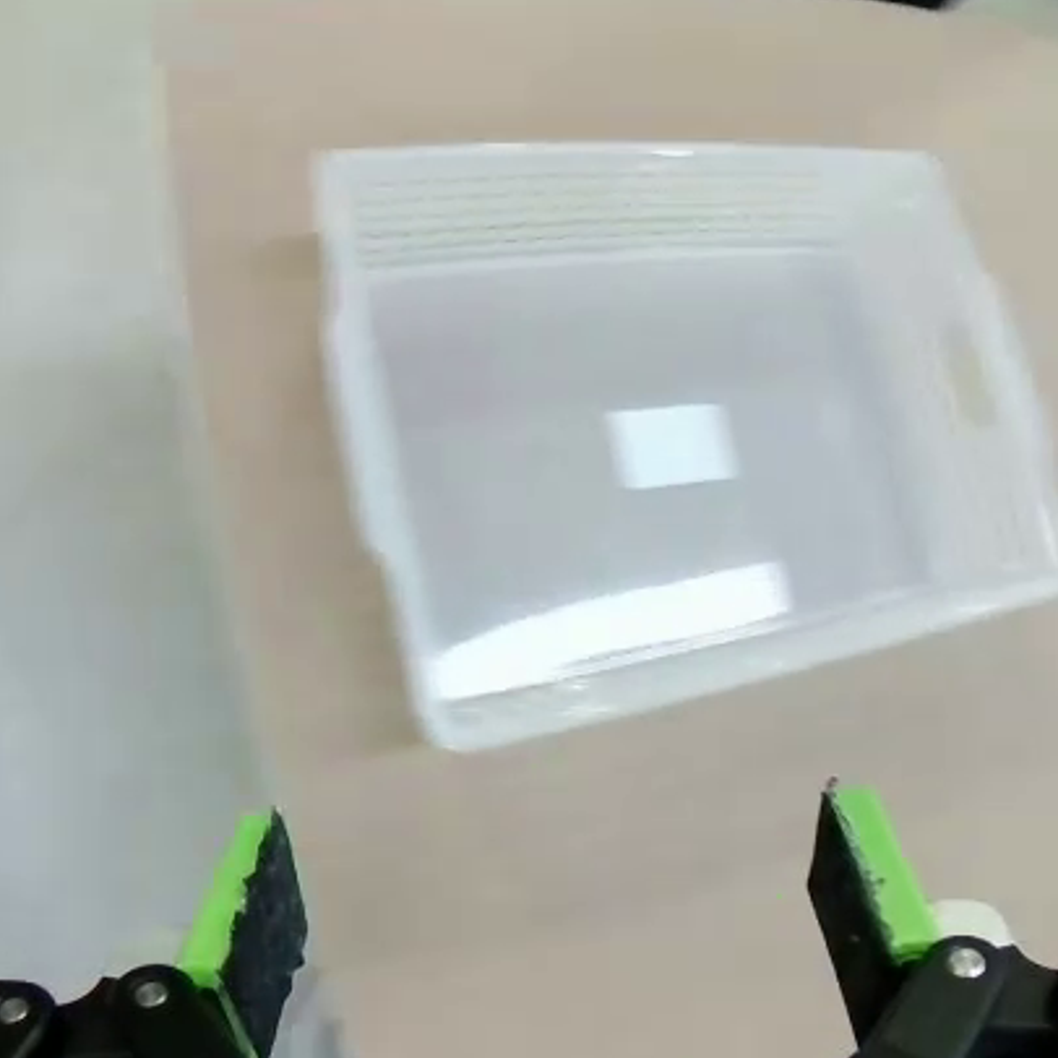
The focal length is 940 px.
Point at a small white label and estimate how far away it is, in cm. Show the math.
Position in the image: (668, 446)
Edge pixels: (667, 407), (677, 482)
Apparent size = √((677 − 667)² + (482 − 407)²) = 76 px
Real size ≈ 3.4 cm
Distance from the camera = focal length × real size ÷ apparent size = 940 × 3.4 ÷ 76 = 42.1 cm
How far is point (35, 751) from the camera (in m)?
1.057
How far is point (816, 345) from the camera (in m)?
0.442
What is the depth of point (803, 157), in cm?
37.8
